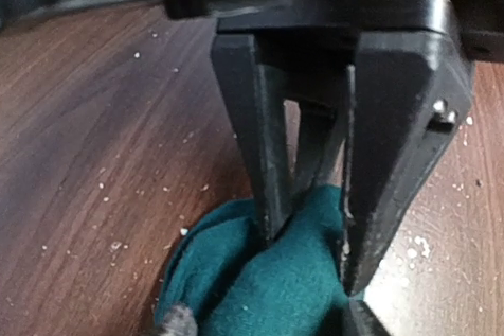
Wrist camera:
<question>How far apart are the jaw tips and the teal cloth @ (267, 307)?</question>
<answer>about 11 mm</answer>
